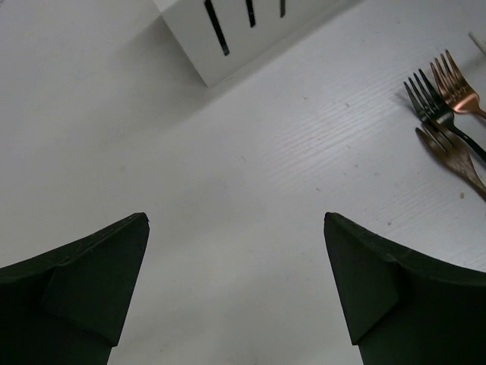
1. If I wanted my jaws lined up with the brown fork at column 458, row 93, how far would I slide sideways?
8.1 inches right
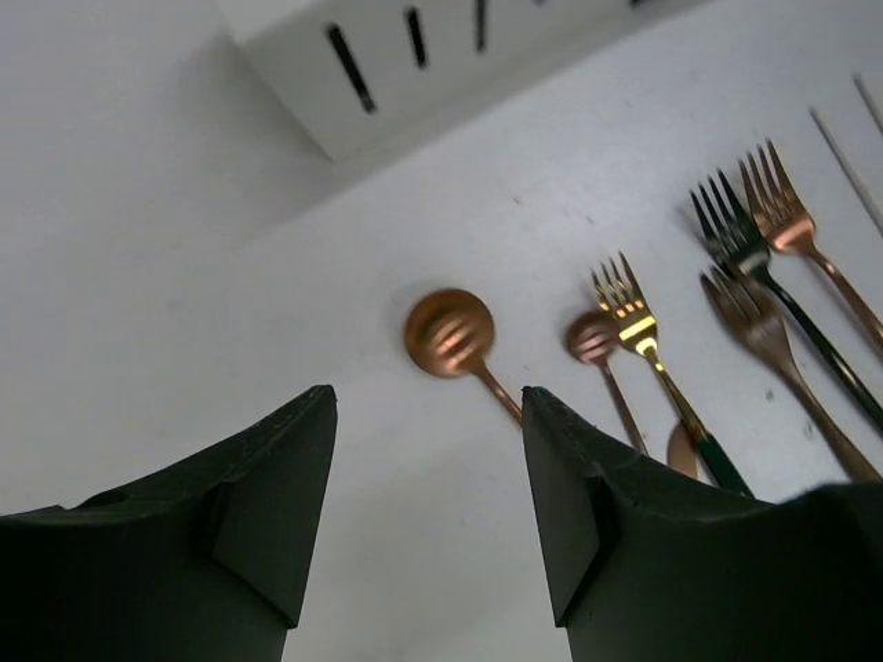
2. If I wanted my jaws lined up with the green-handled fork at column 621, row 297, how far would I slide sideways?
4.0 inches right
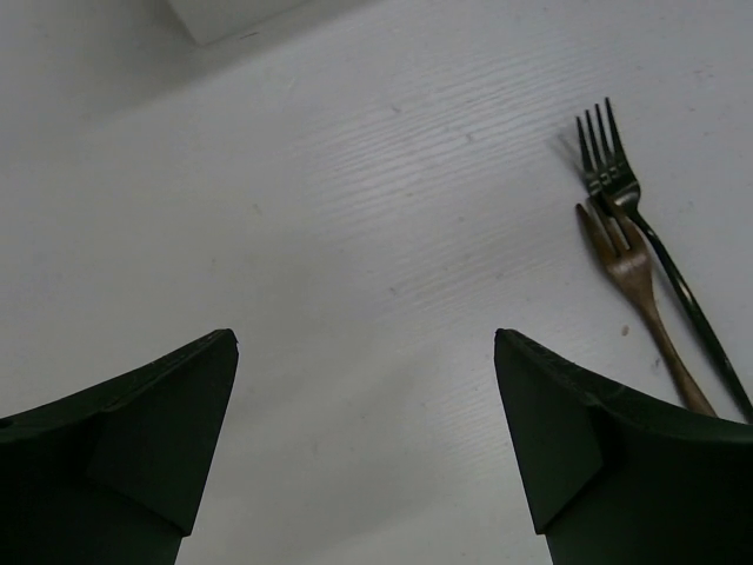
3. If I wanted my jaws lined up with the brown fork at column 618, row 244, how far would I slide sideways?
5.2 inches right
